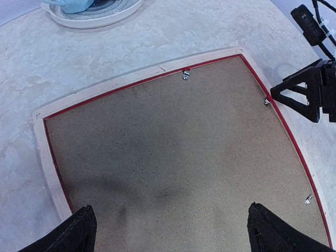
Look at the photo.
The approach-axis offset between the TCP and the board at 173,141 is 0.12 m.
